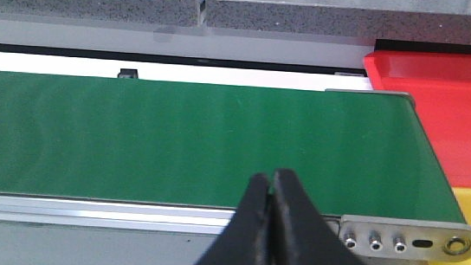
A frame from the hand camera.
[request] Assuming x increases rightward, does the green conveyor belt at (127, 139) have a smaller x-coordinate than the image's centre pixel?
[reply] Yes
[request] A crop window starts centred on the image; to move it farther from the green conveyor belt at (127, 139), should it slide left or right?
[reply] Right
